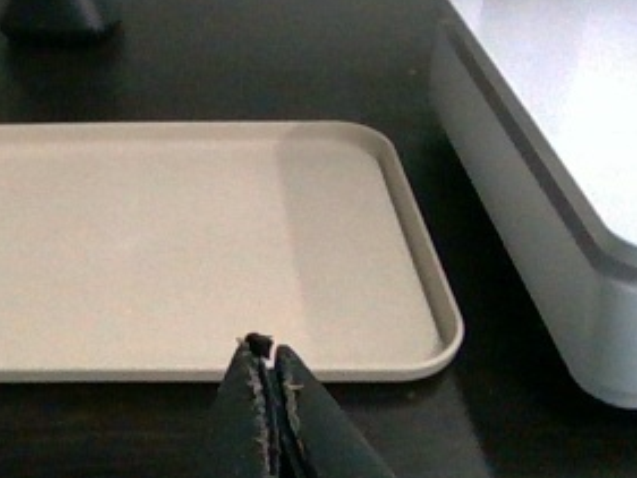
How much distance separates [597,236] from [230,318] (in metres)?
0.167

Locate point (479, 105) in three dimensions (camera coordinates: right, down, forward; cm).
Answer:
(8.3, -7.2, 49.6)

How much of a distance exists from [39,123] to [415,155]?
245 mm

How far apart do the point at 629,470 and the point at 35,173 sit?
0.349 m

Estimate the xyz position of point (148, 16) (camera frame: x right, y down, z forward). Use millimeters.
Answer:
(-141, -186, 740)

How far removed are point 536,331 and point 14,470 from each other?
24.0cm

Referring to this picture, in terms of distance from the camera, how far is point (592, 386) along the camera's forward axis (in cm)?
38.7

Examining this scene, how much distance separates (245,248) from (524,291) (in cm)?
13.9

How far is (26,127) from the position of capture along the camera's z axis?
1.825 feet

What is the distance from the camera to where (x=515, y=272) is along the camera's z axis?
477mm

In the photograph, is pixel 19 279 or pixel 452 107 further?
pixel 452 107

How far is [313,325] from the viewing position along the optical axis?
43.4 centimetres

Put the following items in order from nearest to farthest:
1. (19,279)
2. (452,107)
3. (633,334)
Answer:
(633,334) < (19,279) < (452,107)

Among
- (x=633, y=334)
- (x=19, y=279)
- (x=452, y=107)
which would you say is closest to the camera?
(x=633, y=334)

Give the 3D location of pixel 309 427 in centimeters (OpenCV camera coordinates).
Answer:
(-0.1, 1.7, 8.6)

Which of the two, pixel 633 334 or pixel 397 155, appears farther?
pixel 397 155

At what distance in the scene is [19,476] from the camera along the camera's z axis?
356mm

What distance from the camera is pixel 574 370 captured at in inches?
15.49

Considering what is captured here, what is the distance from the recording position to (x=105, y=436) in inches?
14.80

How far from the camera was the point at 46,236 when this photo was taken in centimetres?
47.9

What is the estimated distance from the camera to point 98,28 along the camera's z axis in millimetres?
691

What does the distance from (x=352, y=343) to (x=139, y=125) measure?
8.77 inches

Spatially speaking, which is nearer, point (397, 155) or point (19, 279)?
point (19, 279)
